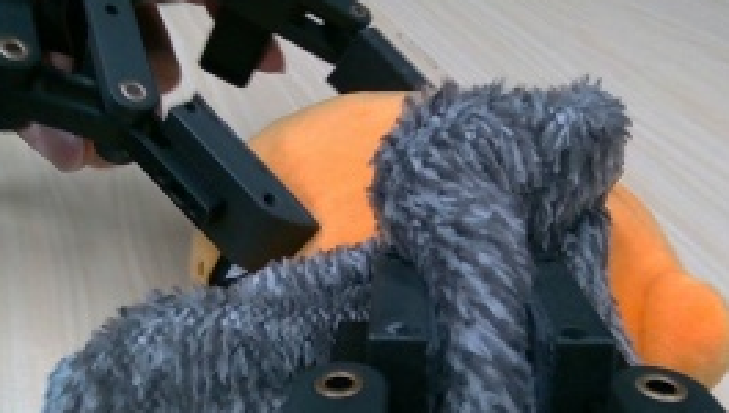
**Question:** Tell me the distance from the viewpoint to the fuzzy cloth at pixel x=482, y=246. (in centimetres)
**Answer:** 8.1 centimetres.

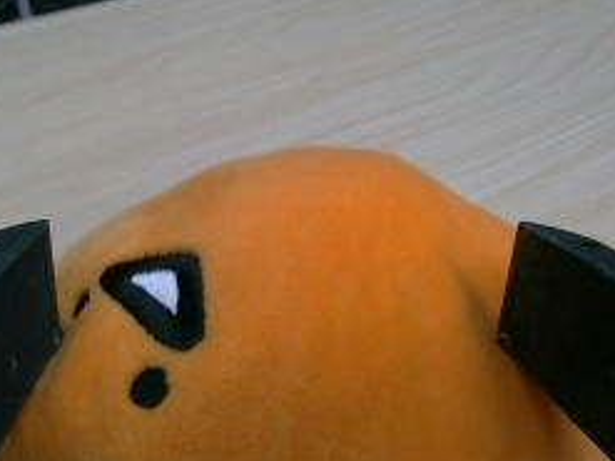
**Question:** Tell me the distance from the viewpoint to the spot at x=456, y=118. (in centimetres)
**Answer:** 32.2 centimetres.

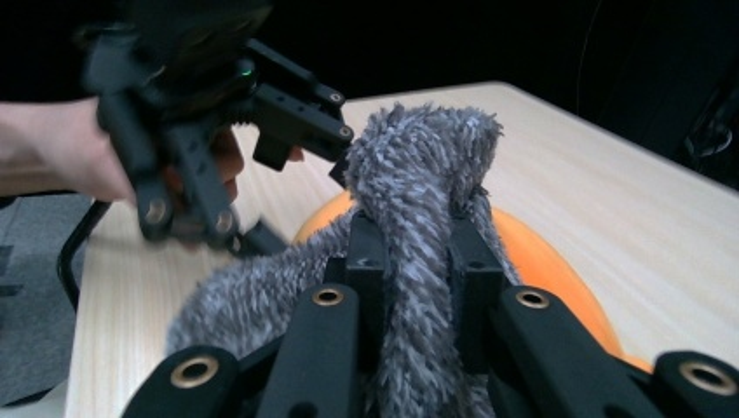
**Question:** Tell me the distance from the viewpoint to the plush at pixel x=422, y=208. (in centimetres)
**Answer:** 8.2 centimetres.

